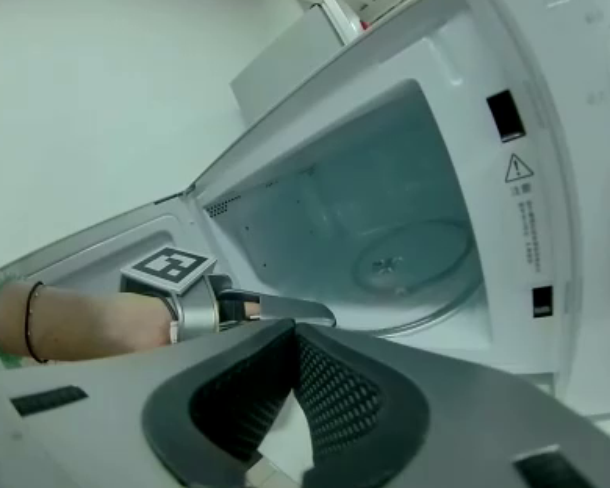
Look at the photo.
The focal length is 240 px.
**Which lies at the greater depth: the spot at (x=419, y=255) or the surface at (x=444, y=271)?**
The spot at (x=419, y=255)

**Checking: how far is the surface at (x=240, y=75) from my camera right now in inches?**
33.7 inches

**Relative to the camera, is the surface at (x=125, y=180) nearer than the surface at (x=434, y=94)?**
Nope

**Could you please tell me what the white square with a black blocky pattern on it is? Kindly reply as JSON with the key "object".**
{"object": "fiducial marker"}

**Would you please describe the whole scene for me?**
The camera looks past dark gripper jaws toward an open white appliance that looks like a microwave, with an empty interior. On the left, a person's arm reaches in beside a handheld device. A plain pale wall is visible in the background.

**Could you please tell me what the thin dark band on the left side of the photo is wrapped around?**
A person's arm

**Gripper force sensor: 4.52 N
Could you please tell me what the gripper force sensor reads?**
The gripper force sensor reads 4.52 N.

